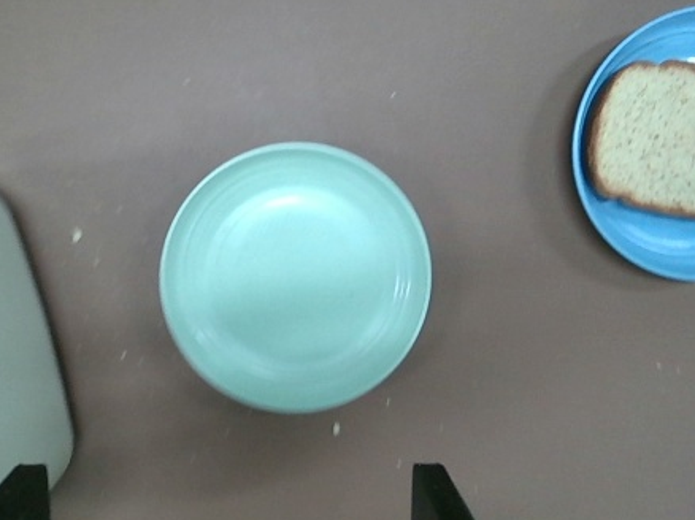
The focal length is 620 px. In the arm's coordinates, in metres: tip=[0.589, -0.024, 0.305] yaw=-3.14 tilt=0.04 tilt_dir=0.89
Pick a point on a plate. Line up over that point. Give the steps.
Plate: pixel (295, 262)
Where the gripper would land: (268, 278)
Offset right in the picture: about 0.021 m
Offset up in the picture: about 0.012 m
Picture right, in the arm's axes = (cos(yaw), sin(yaw)) = (cos(-3.14), sin(-3.14)) = (-1.000, -0.002)
Picture up, in the arm's axes = (-sin(yaw), cos(yaw)) = (0.002, -1.000)
Move = offset right * picture right + offset up * picture up = 0.021 * (-1.000, -0.002) + 0.012 * (0.002, -1.000) = (-0.021, -0.012) m
Target = tip + move = (0.589, -0.024) + (-0.021, -0.012) = (0.568, -0.036) m
Distance to move = sqrt((-0.021)^2 + (-0.012)^2) = 0.024 m
Already lined up (within 0.02 m)? 0.024 >= 0.02, so no
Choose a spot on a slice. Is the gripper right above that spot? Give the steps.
Slice: pixel (681, 141)
Where the gripper would land: (268, 278)
Offset right in the picture: about 0.300 m
Offset up in the picture: about 0.098 m
Picture right, in the arm's axes = (cos(yaw), sin(yaw)) = (cos(-3.14), sin(-3.14)) = (-1.000, -0.002)
Picture up, in the arm's axes = (-sin(yaw), cos(yaw)) = (0.002, -1.000)
Move = offset right * picture right + offset up * picture up = 0.300 * (-1.000, -0.002) + 0.098 * (0.002, -1.000) = (-0.300, -0.099) m
Target = tip + move = (0.589, -0.024) + (-0.300, -0.099) = (0.289, -0.123) m
Distance to move = sqrt((-0.300)^2 + (-0.099)^2) = 0.316 m
Lined up (within 0.02 m)? 0.316 >= 0.02, so no
